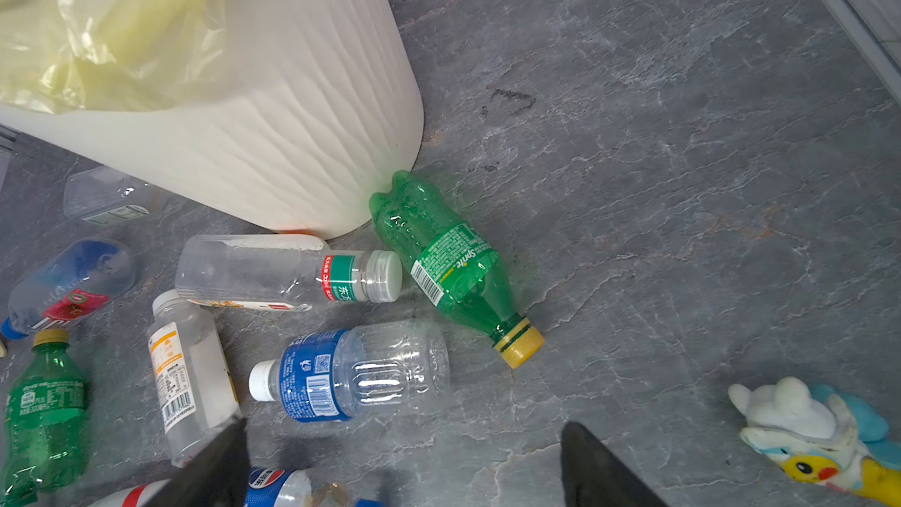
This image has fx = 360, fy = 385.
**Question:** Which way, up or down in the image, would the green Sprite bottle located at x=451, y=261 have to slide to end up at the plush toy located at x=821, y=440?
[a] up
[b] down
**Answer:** [b] down

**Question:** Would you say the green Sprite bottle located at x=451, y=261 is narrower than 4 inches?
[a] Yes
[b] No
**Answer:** [a] Yes

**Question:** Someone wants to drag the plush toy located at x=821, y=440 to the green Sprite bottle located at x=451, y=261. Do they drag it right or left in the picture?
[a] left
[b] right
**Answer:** [a] left

